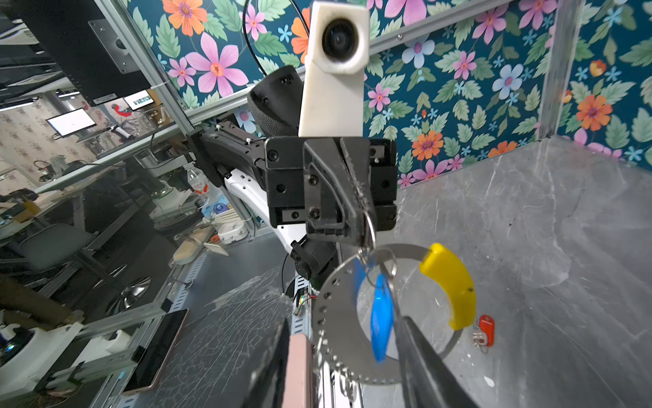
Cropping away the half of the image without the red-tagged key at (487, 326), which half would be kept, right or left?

Right

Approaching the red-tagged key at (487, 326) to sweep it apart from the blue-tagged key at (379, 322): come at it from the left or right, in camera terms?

Left

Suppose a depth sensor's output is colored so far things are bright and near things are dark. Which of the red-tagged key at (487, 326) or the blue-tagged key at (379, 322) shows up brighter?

The red-tagged key

